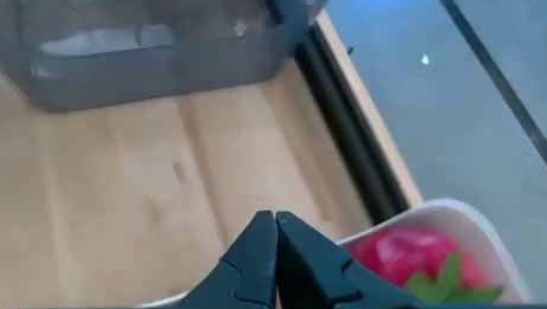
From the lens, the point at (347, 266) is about 7.2cm away.
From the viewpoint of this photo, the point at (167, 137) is 24.4cm away.
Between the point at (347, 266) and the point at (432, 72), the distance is 165.6cm.
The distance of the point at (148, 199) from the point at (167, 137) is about 4.3cm.
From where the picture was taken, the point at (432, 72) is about 157.1cm away.
